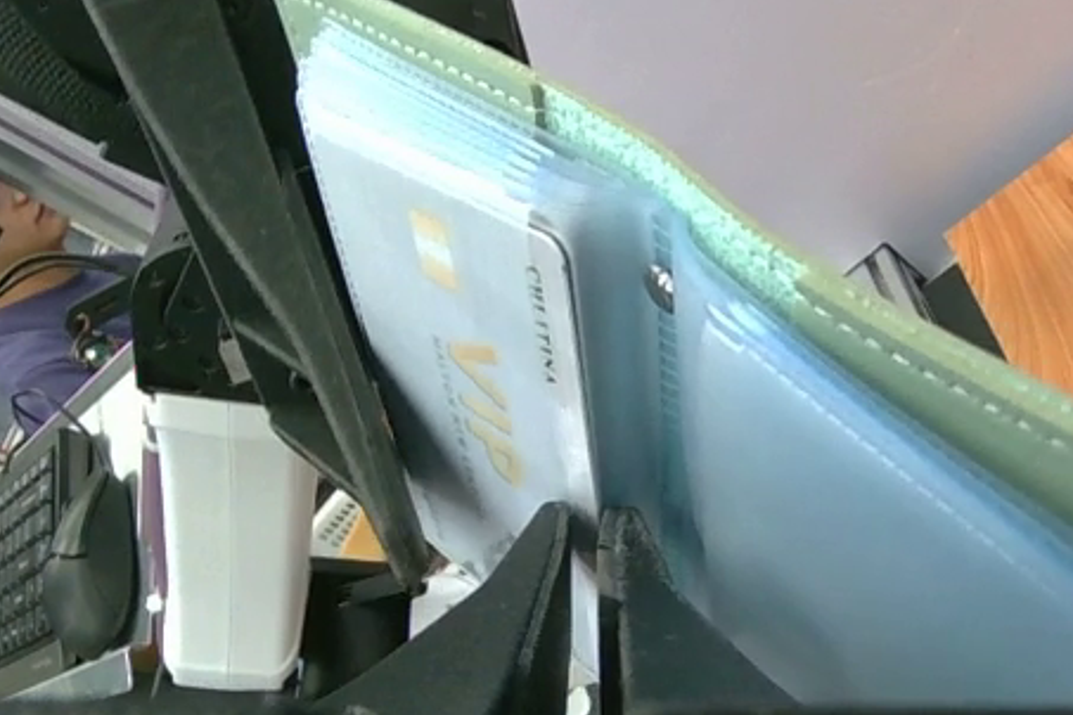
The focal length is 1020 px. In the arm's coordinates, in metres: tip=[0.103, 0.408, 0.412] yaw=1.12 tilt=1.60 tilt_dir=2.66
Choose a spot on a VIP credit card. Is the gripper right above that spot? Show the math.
VIP credit card: at (458, 382)
Spot straight below the gripper: (594, 529)
Offset right in the image ≈ -0.006 m
Offset up in the image ≈ 0.018 m
Image right, in the arm's axes = (cos(yaw), sin(yaw)) = (cos(1.12), sin(1.12)) = (0.436, 0.900)
Image up, in the arm's axes = (-sin(yaw), cos(yaw)) = (-0.900, 0.436)
Move = offset right * image right + offset up * image up = -0.006 * (0.436, 0.900) + 0.018 * (-0.900, 0.436) = (-0.019, 0.002) m
Goal = tip + move = (0.103, 0.408) + (-0.019, 0.002) = (0.084, 0.410) m
Distance to move = sqrt((-0.019)^2 + 0.002^2) = 0.019 m
Lined up (within 0.02 m)? 0.019 < 0.02, so yes
